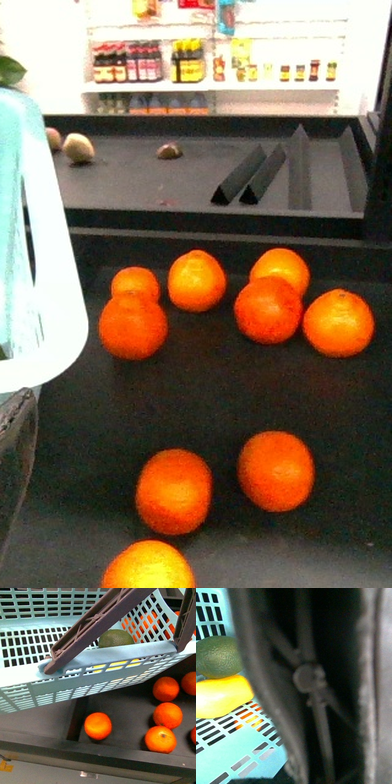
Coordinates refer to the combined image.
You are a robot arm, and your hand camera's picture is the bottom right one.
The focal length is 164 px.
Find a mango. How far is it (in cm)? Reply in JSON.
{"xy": [217, 695], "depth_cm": 23.6}
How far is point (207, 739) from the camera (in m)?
0.234
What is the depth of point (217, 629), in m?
0.271
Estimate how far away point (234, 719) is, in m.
0.271
